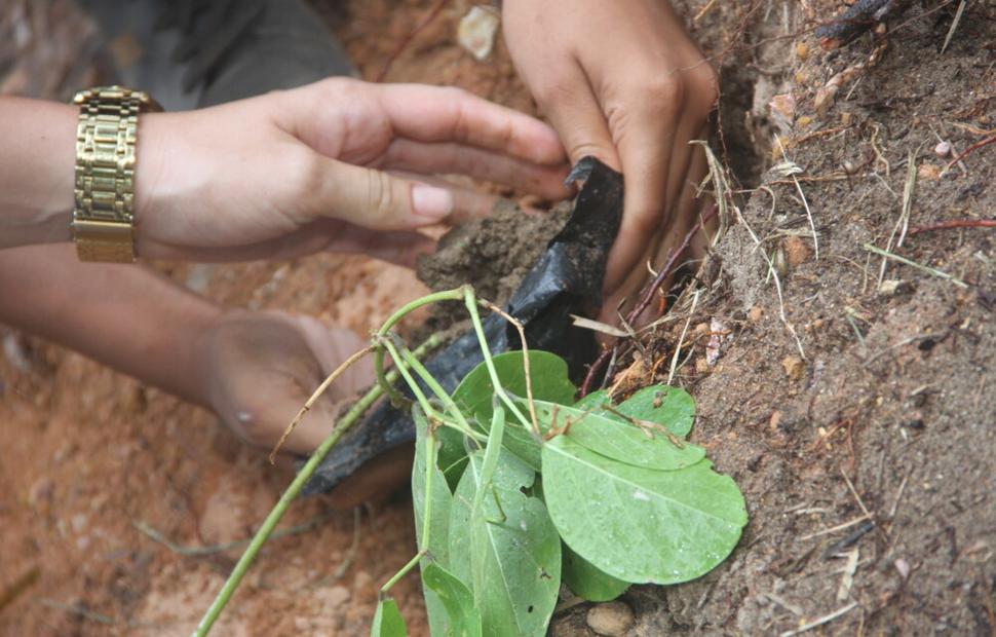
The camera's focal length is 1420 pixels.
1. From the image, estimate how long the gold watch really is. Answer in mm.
65mm
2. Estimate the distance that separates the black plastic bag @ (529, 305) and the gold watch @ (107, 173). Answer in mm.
170mm
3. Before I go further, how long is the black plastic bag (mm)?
150mm
